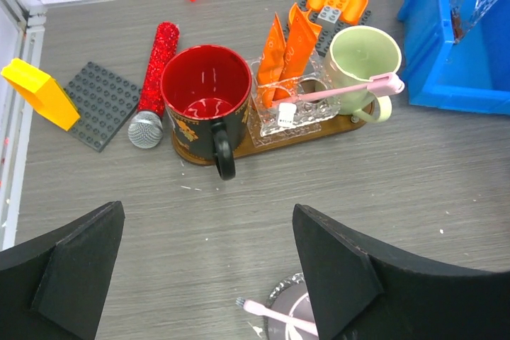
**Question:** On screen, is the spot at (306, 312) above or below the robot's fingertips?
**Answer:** below

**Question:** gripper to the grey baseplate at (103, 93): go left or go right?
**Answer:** left

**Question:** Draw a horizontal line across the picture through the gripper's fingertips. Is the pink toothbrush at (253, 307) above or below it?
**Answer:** below

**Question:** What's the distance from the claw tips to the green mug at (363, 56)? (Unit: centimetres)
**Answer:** 39.1 centimetres

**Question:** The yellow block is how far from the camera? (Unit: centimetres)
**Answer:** 39.7 centimetres

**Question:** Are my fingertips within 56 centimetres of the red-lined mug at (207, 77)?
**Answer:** yes

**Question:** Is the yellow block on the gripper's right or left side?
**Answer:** left

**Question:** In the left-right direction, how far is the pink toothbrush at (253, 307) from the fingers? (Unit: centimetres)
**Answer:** 3.8 centimetres to the right

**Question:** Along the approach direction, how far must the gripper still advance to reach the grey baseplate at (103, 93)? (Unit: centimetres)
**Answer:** 33.8 centimetres

